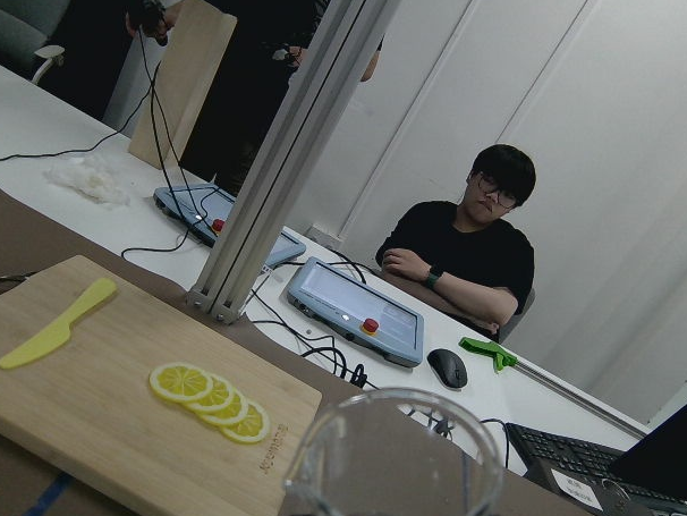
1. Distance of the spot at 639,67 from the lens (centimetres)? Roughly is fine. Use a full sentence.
Seen from the camera, the spot at 639,67 lies at a depth of 221 cm.
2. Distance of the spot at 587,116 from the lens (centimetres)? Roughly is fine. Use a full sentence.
Seen from the camera, the spot at 587,116 lies at a depth of 230 cm.
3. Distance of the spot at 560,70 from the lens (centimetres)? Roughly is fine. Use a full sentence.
Seen from the camera, the spot at 560,70 lies at a depth of 226 cm.
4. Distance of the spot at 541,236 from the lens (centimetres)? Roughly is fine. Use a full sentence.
Seen from the camera, the spot at 541,236 lies at a depth of 250 cm.
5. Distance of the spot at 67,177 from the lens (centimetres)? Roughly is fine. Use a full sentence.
Seen from the camera, the spot at 67,177 lies at a depth of 99 cm.
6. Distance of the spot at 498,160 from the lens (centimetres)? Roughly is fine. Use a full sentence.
Seen from the camera, the spot at 498,160 lies at a depth of 159 cm.
